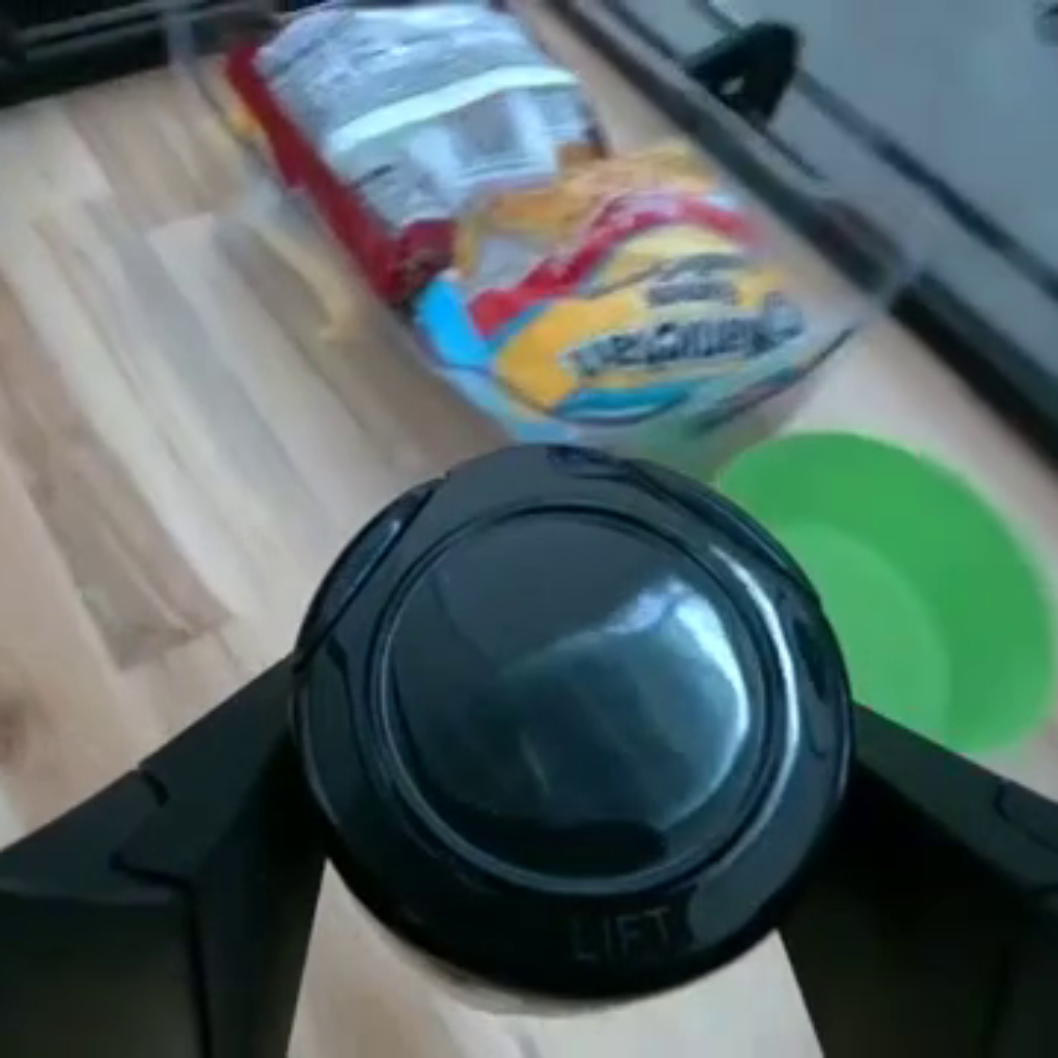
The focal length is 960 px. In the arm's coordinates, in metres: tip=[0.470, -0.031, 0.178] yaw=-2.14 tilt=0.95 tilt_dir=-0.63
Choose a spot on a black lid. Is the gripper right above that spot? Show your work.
Black lid: at (574, 706)
Going straight down, the gripper lands at: (542, 693)
Gap right in the picture ≈ -0.003 m
Gap up in the picture ≈ -0.015 m
Picture right, in the arm's axes = (cos(yaw), sin(yaw)) = (cos(-2.14), sin(-2.14)) = (-0.539, -0.842)
Picture up, in the arm's axes = (-sin(yaw), cos(yaw)) = (0.842, -0.539)
Move = gap right × picture right + gap up × picture up = -0.003 × (-0.539, -0.842) + (-0.015) × (0.842, -0.539) = (-0.011, 0.011) m
New position = tip + move = (0.470, -0.031) + (-0.011, 0.011) = (0.459, -0.020) m
Distance to move = √((-0.011)² + 0.011²) = 0.016 m
Lined up (within 0.02 m)? 0.016 < 0.02, so yes
